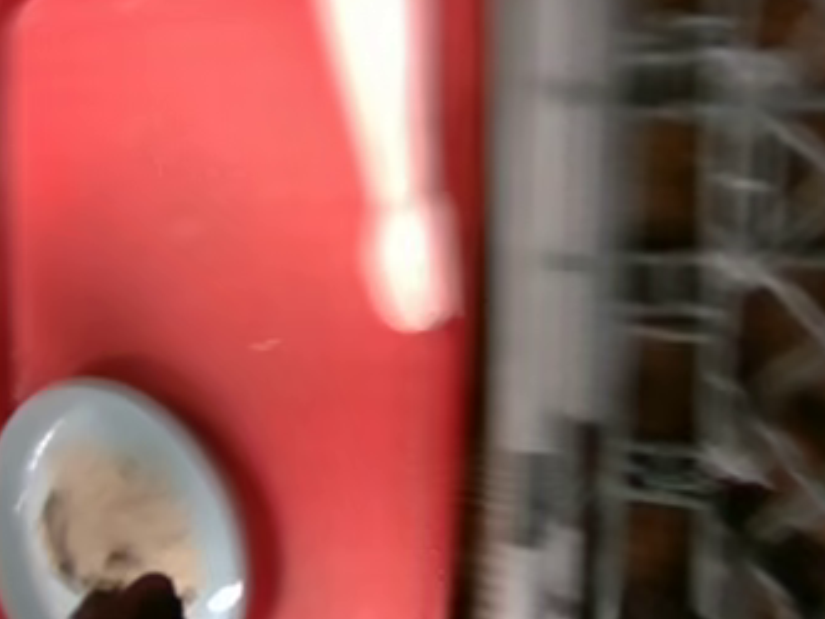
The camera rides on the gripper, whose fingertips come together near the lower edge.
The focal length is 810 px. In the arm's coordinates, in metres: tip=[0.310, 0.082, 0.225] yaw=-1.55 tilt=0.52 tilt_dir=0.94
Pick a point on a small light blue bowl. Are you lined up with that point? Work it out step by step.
Small light blue bowl: at (88, 411)
Going straight down, the gripper lands at: (655, 348)
Offset right in the image ≈ -0.297 m
Offset up in the image ≈ -0.058 m
Image right, in the arm's axes = (cos(yaw), sin(yaw)) = (cos(-1.55), sin(-1.55)) = (0.021, -1.000)
Image up, in the arm's axes = (-sin(yaw), cos(yaw)) = (1.000, 0.021)
Move = offset right × image right + offset up × image up = -0.297 × (0.021, -1.000) + (-0.058) × (1.000, 0.021) = (-0.064, 0.296) m
New position = tip + move = (0.310, 0.082) + (-0.064, 0.296) = (0.246, 0.378) m
Distance to move = √((-0.064)² + 0.296²) = 0.303 m
Lined up (within 0.02 m)? 0.303 ≥ 0.02, so no
